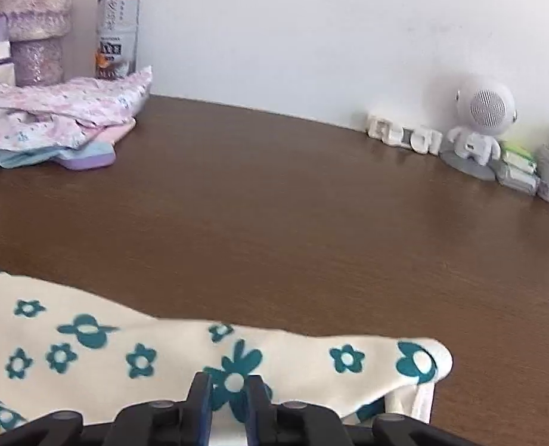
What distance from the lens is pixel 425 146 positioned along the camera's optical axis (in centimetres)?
58.7

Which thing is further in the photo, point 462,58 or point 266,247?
point 462,58

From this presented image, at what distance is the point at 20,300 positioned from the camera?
19.0 cm

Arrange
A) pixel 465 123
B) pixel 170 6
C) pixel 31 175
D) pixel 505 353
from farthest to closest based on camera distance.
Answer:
pixel 170 6 → pixel 465 123 → pixel 31 175 → pixel 505 353

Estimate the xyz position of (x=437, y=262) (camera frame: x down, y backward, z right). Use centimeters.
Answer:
(2.8, -33.0, 12.7)

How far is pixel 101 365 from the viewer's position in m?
0.17

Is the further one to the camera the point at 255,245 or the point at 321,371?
the point at 255,245

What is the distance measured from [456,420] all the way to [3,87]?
23.51 inches

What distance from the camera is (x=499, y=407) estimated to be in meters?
0.20

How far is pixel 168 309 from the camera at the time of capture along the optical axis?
0.773 ft

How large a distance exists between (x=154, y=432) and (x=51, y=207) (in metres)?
0.28

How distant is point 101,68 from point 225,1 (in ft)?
0.68

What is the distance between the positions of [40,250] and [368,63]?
50.6cm

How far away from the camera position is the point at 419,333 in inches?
9.90

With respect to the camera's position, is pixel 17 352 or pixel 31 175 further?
pixel 31 175

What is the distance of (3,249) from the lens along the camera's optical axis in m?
0.26

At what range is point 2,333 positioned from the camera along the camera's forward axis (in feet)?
0.58

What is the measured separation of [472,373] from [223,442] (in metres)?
0.16

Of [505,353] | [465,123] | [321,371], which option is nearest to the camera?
[321,371]

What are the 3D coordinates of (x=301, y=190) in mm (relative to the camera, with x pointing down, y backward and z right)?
(-30, -405, 24)

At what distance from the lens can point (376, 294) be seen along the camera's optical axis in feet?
0.92

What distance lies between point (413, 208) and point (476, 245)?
0.07 metres

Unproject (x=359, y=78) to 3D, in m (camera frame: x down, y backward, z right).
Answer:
(-0.209, -0.613, 0.124)
